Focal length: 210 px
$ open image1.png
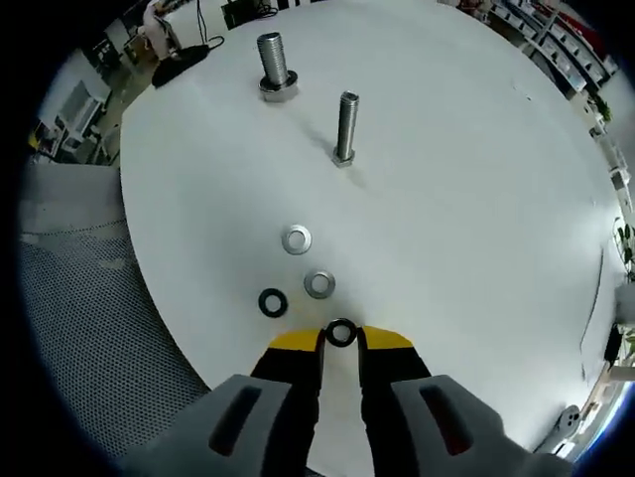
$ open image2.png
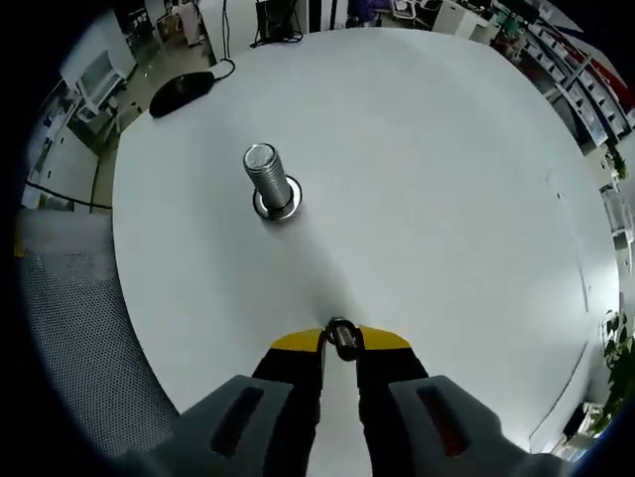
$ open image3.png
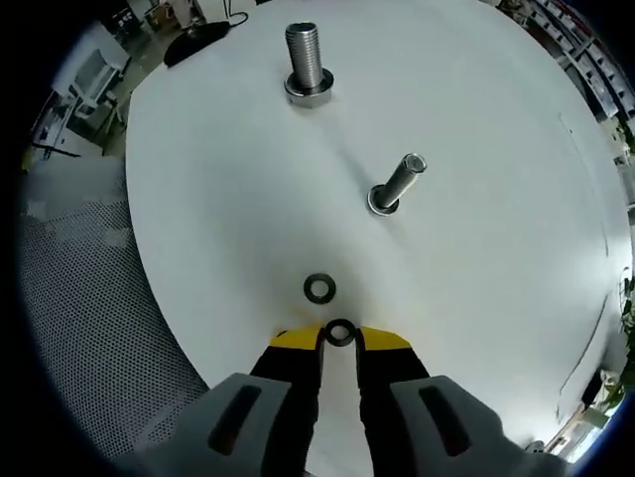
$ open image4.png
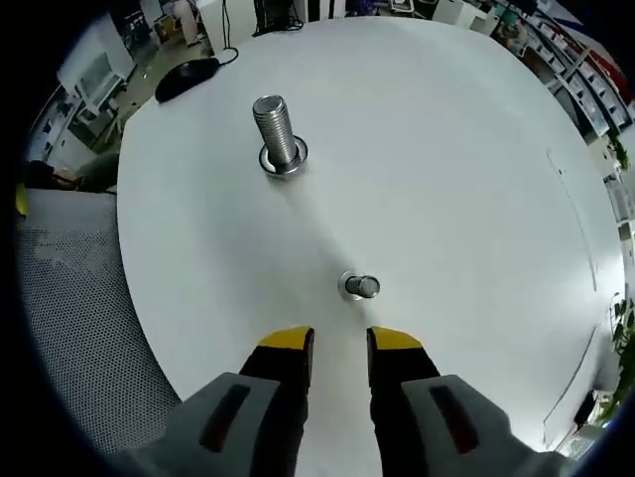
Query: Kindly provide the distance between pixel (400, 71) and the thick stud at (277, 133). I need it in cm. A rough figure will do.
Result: 22cm
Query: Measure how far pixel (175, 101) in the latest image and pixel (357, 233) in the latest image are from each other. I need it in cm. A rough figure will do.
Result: 31cm
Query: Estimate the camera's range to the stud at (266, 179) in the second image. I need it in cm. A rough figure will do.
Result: 10cm
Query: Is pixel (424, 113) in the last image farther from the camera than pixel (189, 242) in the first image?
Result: Yes
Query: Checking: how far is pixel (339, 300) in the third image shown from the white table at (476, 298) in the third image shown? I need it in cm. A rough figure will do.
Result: 11cm
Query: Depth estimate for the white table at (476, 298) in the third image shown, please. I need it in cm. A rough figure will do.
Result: 12cm
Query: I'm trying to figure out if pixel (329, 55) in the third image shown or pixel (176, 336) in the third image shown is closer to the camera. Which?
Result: Pixel (176, 336) in the third image shown
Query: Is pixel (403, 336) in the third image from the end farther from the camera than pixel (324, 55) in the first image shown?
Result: No
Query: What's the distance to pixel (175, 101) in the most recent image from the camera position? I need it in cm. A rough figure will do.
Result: 19cm
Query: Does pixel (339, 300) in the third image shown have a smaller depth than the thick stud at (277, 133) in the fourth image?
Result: No
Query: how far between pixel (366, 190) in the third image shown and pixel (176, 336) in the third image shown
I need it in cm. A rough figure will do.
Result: 20cm
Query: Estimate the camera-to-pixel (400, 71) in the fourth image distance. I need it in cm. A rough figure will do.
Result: 20cm
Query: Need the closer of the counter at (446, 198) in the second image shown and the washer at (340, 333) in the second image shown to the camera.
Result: The washer
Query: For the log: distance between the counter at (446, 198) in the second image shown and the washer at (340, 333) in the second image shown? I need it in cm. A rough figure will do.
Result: 15cm
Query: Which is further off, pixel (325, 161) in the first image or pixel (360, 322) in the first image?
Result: Pixel (325, 161) in the first image
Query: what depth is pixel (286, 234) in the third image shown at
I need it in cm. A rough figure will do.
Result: 13cm
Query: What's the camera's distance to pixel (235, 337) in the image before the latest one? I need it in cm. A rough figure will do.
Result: 13cm
